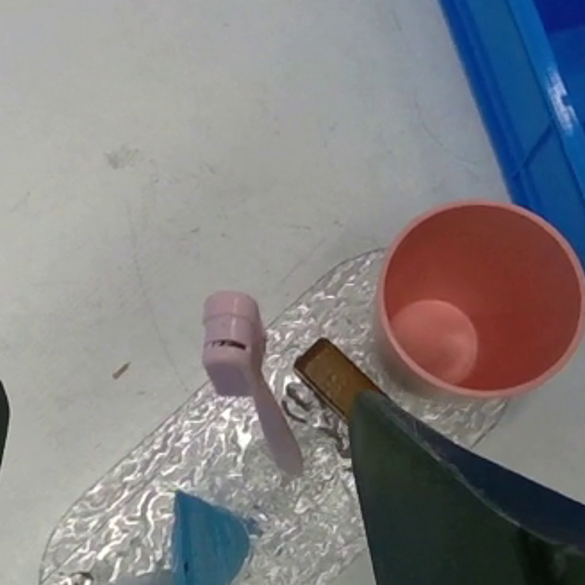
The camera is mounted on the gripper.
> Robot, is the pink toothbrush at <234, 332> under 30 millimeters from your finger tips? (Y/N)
N
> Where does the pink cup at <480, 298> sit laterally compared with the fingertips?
14.2 centimeters right, more or less.
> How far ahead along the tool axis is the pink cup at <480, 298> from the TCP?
14.8 centimeters.
